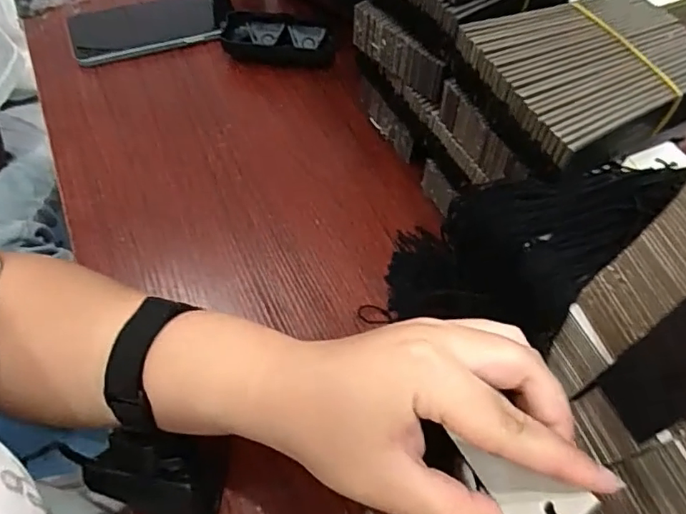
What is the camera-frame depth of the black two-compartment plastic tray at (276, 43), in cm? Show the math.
Edge pixels: (220, 37), (333, 43)
Actual size across the view: about 11.0 cm
Size in pixels = sqrt((333 - 220)^2 + (43 - 37)^2) = 113 px
Focal length: about 530 px
Distance = focal length * actual size / size in pixels = 530 * 11.0 / 113 = 51.6 cm
